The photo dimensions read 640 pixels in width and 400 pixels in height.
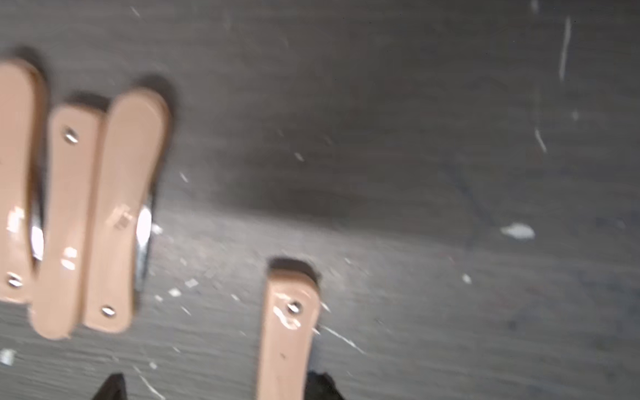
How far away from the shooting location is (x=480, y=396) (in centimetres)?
17.1

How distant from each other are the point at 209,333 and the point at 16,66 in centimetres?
12.8

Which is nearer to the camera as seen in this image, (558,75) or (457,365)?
(558,75)

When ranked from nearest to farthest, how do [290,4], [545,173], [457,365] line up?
[290,4] → [545,173] → [457,365]

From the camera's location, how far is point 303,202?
0.470 feet

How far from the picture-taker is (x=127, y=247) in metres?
0.136

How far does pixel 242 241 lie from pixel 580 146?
0.383 feet

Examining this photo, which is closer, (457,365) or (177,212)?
(177,212)

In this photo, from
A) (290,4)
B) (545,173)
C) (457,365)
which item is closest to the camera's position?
(290,4)

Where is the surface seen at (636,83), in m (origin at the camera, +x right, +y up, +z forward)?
(0.091, 0.034, 0.138)

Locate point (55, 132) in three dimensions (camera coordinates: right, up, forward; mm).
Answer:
(-103, 24, 123)

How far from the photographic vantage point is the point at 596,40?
133 millimetres

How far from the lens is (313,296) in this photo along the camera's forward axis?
147 mm

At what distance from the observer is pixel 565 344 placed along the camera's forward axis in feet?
0.539

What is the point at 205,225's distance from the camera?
0.144 meters

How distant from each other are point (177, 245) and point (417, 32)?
114 millimetres

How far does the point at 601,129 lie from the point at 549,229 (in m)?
0.033

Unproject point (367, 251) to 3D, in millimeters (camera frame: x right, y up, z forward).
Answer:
(15, -18, 150)

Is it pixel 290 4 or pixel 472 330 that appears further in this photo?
pixel 472 330

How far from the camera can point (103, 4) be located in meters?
0.117

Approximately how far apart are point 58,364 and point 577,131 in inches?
9.12

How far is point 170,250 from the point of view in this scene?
14.6cm
